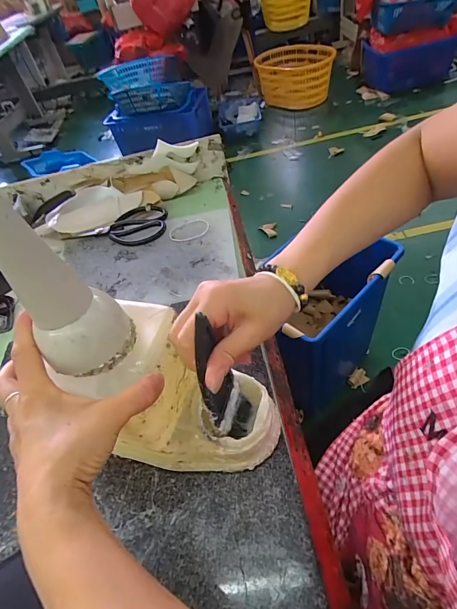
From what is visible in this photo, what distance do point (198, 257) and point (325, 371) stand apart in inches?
31.22

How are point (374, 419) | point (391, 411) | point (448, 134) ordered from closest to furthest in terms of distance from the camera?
point (391, 411) → point (448, 134) → point (374, 419)

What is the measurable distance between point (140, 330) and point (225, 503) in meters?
0.167

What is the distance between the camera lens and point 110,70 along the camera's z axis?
2.378 m

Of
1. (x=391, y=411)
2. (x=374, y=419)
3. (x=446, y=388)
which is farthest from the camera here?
(x=374, y=419)

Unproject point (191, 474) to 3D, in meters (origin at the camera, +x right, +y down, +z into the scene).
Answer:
(-0.034, 0.157, 0.328)

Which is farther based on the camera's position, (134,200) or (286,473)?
(134,200)

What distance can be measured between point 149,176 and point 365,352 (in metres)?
0.900

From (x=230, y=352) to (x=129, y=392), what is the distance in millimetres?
82

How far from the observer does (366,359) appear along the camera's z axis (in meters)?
1.199

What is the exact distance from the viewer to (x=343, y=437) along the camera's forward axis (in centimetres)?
40.9

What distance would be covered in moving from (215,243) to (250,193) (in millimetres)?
1555

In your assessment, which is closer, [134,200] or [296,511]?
[296,511]

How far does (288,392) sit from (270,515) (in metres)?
0.151

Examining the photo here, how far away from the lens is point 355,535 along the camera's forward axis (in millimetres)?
346

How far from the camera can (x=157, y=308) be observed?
0.313 meters

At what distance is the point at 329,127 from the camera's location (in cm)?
237.5

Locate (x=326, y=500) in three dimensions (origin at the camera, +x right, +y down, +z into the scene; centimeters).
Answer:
(10.6, 21.2, 38.5)

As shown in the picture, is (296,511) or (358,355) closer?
(296,511)

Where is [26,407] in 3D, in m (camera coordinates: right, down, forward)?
(-0.138, 0.070, 0.242)

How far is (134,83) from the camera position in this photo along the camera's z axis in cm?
215.2

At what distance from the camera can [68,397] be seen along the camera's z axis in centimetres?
25.1

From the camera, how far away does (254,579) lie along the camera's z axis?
0.886 ft
